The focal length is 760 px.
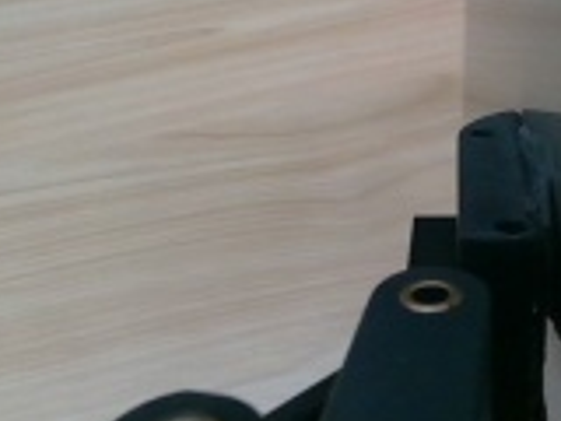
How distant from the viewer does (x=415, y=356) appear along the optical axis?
2.58 inches

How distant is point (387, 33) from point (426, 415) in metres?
0.242

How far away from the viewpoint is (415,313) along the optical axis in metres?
0.070

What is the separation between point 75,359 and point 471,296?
0.498 feet

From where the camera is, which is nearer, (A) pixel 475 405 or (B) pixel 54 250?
(A) pixel 475 405

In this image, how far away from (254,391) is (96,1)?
19.5 centimetres

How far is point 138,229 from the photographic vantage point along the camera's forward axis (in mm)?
232

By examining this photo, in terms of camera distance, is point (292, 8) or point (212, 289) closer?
point (212, 289)

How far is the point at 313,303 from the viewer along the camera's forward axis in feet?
0.672

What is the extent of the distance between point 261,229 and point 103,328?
0.155 feet

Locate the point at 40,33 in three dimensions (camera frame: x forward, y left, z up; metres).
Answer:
(0.311, 0.088, 0.068)

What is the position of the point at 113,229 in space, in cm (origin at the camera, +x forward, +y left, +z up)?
(23.4, 4.5, -0.5)

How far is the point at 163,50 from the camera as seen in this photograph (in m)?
0.293

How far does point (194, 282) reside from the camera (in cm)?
21.6

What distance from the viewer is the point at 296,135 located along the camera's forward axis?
251 millimetres

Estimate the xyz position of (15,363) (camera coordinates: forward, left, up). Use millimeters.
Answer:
(207, 61, -36)

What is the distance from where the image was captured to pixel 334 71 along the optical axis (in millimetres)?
272

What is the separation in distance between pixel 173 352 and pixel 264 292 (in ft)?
0.086

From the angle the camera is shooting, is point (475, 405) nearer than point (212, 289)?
Yes

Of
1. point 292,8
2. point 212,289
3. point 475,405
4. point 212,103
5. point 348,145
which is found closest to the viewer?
point 475,405

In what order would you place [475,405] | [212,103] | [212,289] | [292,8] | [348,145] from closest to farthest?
[475,405]
[212,289]
[348,145]
[212,103]
[292,8]

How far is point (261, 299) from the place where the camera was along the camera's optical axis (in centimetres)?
20.9

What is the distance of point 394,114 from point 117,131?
0.090 metres
